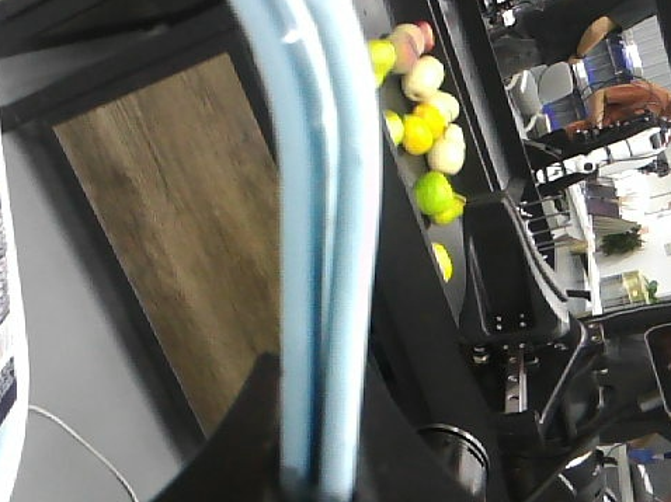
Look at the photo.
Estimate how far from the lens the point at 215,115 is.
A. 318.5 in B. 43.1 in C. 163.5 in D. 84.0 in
B
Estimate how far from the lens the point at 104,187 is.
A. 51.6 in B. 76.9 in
A
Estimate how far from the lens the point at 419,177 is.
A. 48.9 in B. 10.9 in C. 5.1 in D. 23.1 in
A
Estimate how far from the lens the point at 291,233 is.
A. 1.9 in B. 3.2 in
B
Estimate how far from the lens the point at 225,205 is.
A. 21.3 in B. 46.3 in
B
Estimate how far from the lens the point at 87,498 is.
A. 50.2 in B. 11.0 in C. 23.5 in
A
